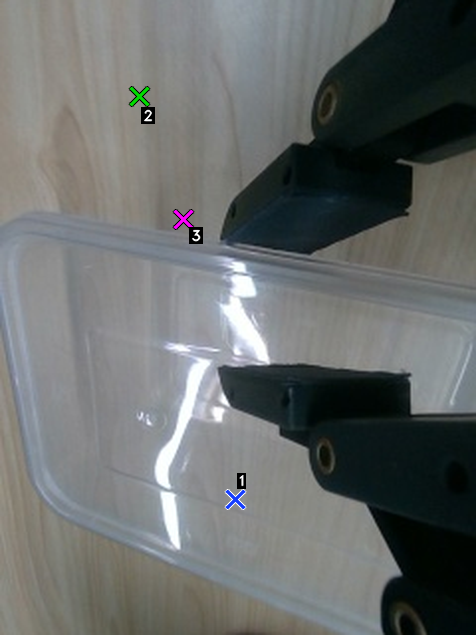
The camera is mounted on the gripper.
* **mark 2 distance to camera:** 16 centimeters
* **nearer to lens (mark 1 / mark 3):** mark 3
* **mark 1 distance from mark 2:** 18 centimeters
